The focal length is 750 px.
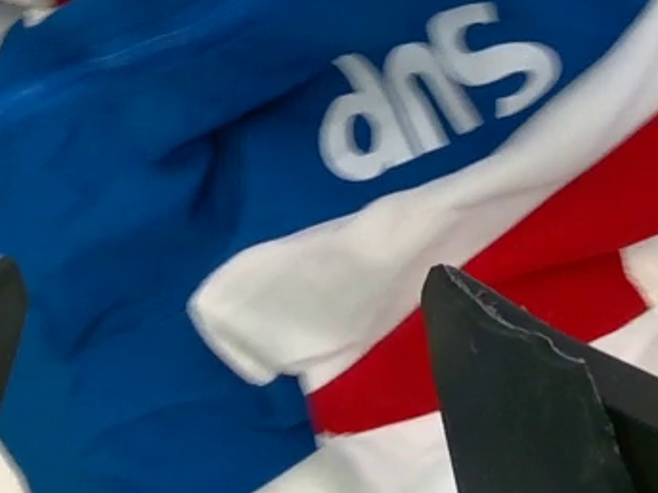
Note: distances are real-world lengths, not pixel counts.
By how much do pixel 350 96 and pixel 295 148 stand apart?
1.15 inches

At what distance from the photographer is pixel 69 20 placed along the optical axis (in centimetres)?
29.3

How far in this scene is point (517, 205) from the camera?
0.25 meters

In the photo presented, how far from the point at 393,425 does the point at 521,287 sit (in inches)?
2.69

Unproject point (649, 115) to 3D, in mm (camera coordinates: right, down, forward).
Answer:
(102, -42, 248)

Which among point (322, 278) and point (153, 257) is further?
point (153, 257)

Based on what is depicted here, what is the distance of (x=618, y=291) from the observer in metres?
0.30

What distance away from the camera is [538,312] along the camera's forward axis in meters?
0.28

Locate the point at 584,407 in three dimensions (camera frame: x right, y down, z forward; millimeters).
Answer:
(27, 17, 85)

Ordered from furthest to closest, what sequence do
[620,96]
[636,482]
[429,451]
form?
[429,451]
[620,96]
[636,482]

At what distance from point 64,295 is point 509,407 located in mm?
274

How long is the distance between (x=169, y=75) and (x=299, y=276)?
8.9 centimetres

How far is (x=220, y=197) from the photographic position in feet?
1.03

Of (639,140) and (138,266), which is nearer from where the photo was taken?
(639,140)

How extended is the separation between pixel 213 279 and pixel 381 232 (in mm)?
67

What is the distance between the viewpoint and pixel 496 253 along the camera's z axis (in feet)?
0.85

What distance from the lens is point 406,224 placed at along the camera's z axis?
257 millimetres

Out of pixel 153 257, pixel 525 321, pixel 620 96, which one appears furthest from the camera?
pixel 153 257

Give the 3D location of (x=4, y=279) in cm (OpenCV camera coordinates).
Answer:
(-6.1, 0.6, 13.5)

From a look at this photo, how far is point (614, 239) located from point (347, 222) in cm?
9.0

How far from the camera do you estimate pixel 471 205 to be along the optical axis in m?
0.25

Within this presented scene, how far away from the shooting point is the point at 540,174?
246mm

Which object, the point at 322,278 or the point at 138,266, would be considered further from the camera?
the point at 138,266
